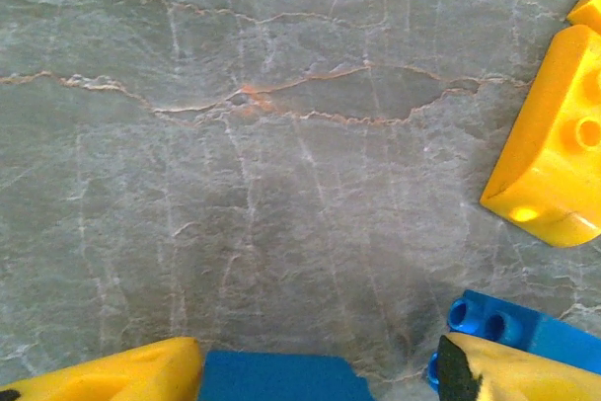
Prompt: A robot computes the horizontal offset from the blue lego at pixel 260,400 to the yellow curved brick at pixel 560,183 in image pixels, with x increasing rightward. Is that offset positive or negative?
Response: Positive.

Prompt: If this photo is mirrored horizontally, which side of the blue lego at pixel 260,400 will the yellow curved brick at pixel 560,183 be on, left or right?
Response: Left.

